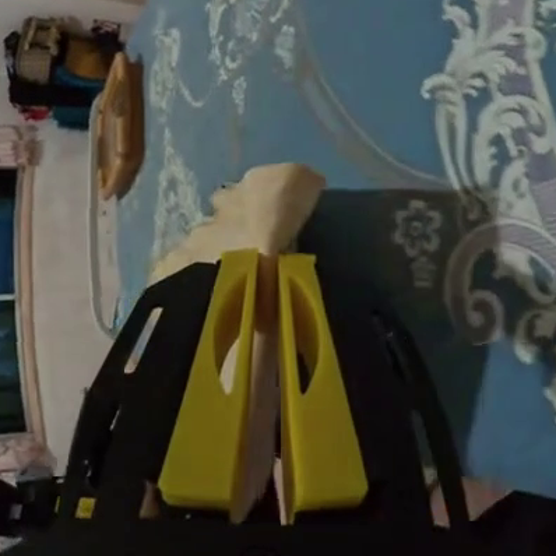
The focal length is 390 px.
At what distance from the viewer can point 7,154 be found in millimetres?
3025

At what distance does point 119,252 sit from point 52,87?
8.172ft

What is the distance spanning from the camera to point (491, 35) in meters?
0.198

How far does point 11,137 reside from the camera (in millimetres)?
3019

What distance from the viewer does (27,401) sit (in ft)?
10.076

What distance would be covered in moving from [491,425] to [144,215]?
94.7 cm

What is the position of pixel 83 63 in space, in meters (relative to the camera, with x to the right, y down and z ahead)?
(-1.612, -1.780, 2.738)

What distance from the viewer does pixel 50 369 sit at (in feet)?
10.186

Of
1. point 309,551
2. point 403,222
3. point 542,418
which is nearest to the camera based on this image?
point 309,551

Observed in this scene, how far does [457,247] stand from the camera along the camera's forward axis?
0.777 feet

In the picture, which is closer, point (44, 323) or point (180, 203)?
point (180, 203)

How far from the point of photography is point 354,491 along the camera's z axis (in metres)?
0.062

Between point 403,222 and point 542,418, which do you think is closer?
point 542,418

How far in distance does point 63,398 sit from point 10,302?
104.3cm

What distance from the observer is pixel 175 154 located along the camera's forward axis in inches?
29.56

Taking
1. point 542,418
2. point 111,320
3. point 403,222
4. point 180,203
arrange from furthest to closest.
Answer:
1. point 111,320
2. point 180,203
3. point 403,222
4. point 542,418

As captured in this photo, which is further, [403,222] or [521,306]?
[403,222]

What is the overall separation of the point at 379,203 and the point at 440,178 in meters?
0.060

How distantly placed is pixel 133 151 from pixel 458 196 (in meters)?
0.941

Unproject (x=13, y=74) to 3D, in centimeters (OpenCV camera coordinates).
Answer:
(-217.5, -167.1, 253.5)

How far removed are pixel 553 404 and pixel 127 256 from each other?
1.171 m

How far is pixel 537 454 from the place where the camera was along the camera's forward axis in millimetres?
183

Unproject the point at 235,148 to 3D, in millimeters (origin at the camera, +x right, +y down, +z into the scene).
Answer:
(-58, -176, 518)
